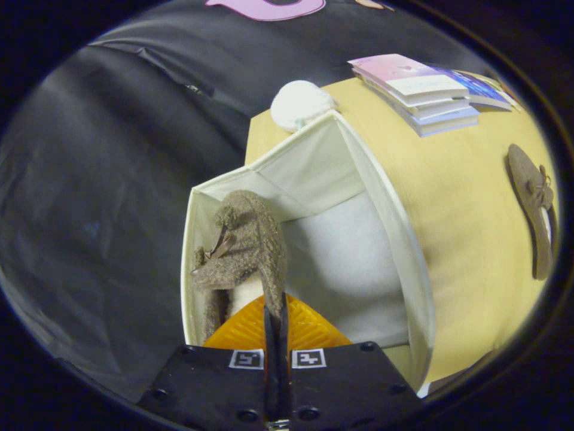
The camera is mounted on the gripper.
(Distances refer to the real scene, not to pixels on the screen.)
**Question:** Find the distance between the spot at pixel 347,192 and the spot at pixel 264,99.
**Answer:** Close to 59.1 centimetres.

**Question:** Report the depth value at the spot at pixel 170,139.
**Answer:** Maybe 43.5 centimetres.

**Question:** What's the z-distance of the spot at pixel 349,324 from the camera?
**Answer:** About 22.5 centimetres.

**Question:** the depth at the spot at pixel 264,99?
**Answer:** 60.4 centimetres from the camera.

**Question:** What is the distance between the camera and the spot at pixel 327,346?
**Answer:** The depth is 7.2 centimetres.

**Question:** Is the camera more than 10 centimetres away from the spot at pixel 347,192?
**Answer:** yes

